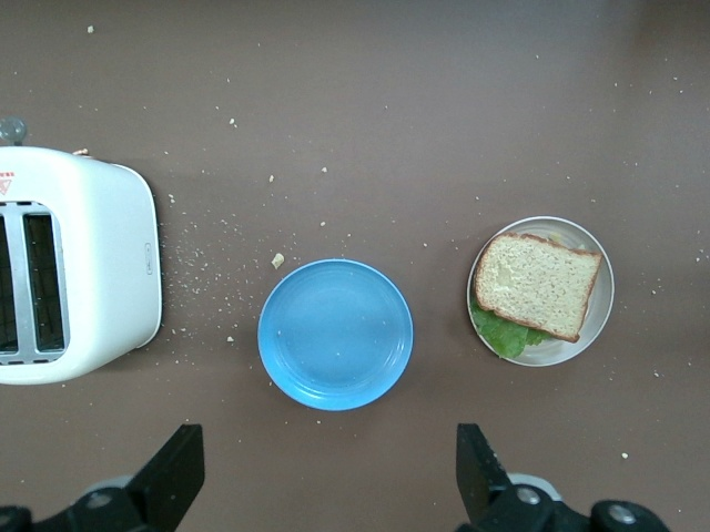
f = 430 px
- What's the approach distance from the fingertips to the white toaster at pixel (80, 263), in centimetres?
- Around 23.1 cm to go.
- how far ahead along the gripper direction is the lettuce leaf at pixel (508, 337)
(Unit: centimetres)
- Something like 37.8 cm.
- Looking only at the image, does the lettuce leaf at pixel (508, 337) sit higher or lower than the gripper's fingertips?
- The lettuce leaf at pixel (508, 337) is higher in the image.
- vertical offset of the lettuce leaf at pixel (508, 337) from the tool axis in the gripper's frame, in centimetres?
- In the end effector's frame, the vertical correction needed to align with the lettuce leaf at pixel (508, 337) is 5.6 cm down.
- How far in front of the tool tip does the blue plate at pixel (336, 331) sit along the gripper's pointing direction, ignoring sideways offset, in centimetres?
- 39.7 cm.
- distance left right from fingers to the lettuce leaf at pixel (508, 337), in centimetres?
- Maybe 20.0 cm to the right.
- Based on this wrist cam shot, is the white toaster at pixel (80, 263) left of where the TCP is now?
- yes
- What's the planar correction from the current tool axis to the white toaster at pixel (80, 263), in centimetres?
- Go 24.5 cm to the left and 4.9 cm up.
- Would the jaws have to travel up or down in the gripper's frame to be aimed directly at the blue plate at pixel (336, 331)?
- To aim directly at the blue plate at pixel (336, 331), the end effector must shift, in its own frame, down.
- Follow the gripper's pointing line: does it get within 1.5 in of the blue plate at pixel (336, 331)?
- no
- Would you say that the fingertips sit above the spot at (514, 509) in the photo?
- Yes.
